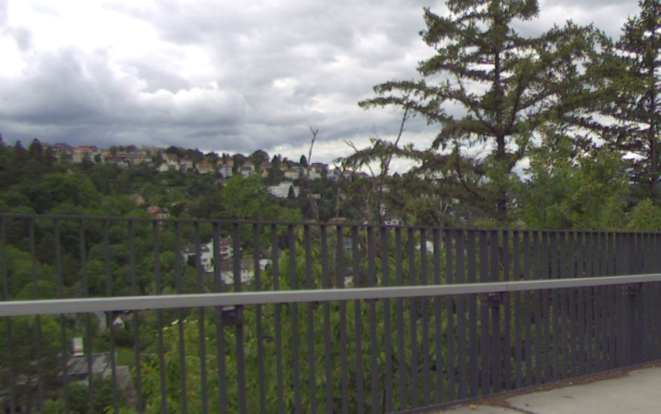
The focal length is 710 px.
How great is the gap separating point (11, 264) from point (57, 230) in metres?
0.29

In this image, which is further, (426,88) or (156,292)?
(426,88)

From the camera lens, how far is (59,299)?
12.3ft

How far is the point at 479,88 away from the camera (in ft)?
53.2

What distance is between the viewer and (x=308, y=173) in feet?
43.1

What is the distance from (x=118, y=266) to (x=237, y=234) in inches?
29.6

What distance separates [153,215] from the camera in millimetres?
4159

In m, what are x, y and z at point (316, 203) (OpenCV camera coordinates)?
(-0.21, -0.06, 13.30)

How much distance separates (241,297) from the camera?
4219 millimetres

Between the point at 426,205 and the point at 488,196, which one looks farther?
the point at 488,196

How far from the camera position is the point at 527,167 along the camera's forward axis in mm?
10395

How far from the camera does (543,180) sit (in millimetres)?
10339

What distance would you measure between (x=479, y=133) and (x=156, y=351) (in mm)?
12374

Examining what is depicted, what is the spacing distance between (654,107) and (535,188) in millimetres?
13284

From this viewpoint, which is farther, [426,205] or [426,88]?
[426,88]

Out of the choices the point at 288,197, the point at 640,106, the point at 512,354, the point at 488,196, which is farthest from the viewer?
the point at 640,106

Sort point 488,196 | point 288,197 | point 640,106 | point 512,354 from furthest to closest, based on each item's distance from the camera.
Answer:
point 640,106, point 488,196, point 288,197, point 512,354

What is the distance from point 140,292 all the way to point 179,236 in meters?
0.37

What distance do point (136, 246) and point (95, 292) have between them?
32cm

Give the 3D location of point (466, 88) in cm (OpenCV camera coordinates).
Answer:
(313, -262, 1619)

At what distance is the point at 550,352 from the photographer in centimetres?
881

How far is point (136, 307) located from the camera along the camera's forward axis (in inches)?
153

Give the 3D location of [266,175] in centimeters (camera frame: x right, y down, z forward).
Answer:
(-119, -58, 1457)
